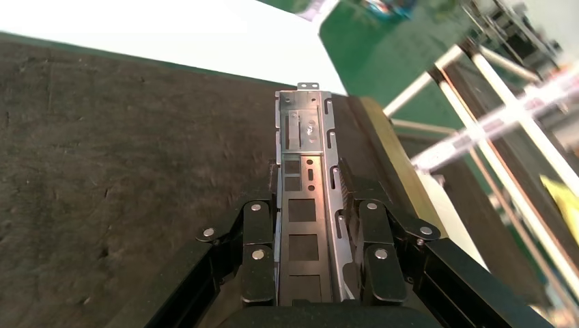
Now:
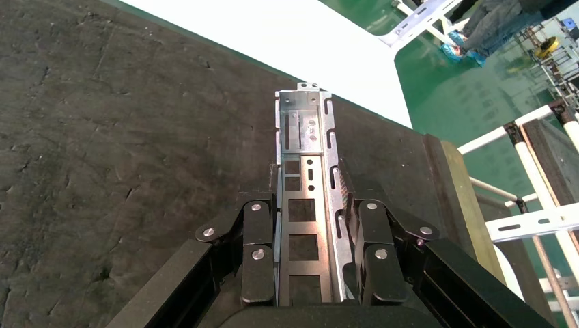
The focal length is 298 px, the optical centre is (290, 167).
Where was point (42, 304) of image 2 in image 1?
[66, 280]
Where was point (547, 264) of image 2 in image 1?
[490, 181]
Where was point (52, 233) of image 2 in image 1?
[56, 233]
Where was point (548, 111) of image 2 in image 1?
[459, 51]
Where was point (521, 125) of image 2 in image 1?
[441, 68]
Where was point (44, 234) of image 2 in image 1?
[50, 235]
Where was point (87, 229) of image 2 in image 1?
[82, 225]
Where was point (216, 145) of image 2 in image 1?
[166, 143]
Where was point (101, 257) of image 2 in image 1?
[98, 242]
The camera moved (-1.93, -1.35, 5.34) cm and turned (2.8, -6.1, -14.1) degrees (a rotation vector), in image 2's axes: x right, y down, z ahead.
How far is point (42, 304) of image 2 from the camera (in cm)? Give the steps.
Match in image 1: (66, 280)
Lens distortion: small
Without the rotation = (66, 280) rotated by (-2.8, 6.1, 14.1) degrees = (89, 236)
Disparity in y = 236 − 304 = -68 px
Pixels from centre = 236 − 167 = 69 px
Depth = (focal length × move down − pixels from centre × move ahead) ÷ disparity = (298 × (-1.35) − 69 × 5.34) ÷ (-68) = (-402.3 − 368.46) ÷ (-68) = -770.76 ÷ (-68) = 11.3 cm
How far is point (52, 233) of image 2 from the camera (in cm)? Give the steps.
Match in image 1: (56, 233)
Lens distortion: small
Without the rotation = (56, 233) rotated by (-2.8, 6.1, 14.1) degrees = (92, 191)
Disparity in y = 191 − 233 = -42 px
Pixels from centre = 191 − 167 = 24 px
Depth = (focal length × move down − pixels from centre × move ahead) ÷ disparity = (298 × (-1.35) − 24 × 5.34) ÷ (-42) = (-402.3 − 128.16) ÷ (-42) = -530.46 ÷ (-42) = 12.6 cm
